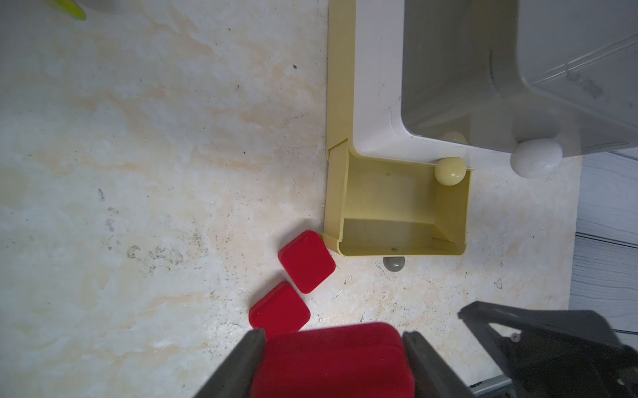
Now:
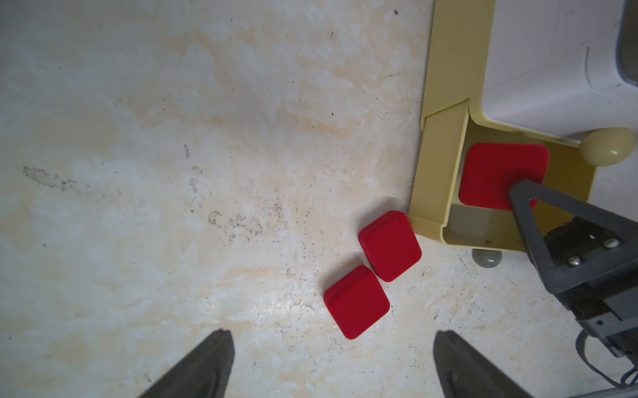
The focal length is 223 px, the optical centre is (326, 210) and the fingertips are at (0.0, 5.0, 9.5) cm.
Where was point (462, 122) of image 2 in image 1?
[346, 156]
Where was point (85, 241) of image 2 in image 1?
out of view
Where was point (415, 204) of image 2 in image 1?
[327, 223]
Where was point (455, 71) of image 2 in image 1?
[341, 115]
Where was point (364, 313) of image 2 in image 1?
[285, 324]
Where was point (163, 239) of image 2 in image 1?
[80, 277]
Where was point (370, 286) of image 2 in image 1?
[289, 299]
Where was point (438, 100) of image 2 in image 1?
[334, 137]
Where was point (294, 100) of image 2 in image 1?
[206, 143]
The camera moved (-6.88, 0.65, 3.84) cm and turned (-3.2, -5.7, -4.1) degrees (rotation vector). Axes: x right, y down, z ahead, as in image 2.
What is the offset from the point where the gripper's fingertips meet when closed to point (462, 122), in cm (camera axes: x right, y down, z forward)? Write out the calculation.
In image 1: (346, 156)
Lens distortion: small
With the camera's turn undone = (346, 156) rotated by (3.2, 5.7, 4.1) degrees = (374, 144)
Disparity in x = 374 - 462 = -88 px
Pixels from centre = 374 - 326 = 48 px
Depth = (focal length · move right - pixels from centre · move ahead) / disparity = (223 · (-6.88) - 48 · 3.84) / (-88) = (-1534.24 - 184.32) / (-88) = -1718.56 / (-88) = 19.5 cm
Right of the camera ≈ 11.9 cm
Down from the camera ≈ -7.3 cm
Offset = (right, down, depth) - fingertips = (11.9, -7.3, 19.5) - (0.0, 5.0, 9.5) = (11.9, -12.3, 10.0) cm
Would the fingertips close on that exact spot? no
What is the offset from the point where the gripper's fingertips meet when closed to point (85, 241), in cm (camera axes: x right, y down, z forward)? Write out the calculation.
In image 1: out of view, so can't triangulate
Estimated depth ≈ 17.5 cm
Right of the camera ≈ -19.0 cm
Down from the camera ≈ 2.2 cm
Offset = (right, down, depth) - fingertips = (-19.0, 2.2, 17.5) - (0.0, 5.0, 9.5) = (-19.0, -2.8, 8.0) cm
Would the fingertips close on that exact spot? no
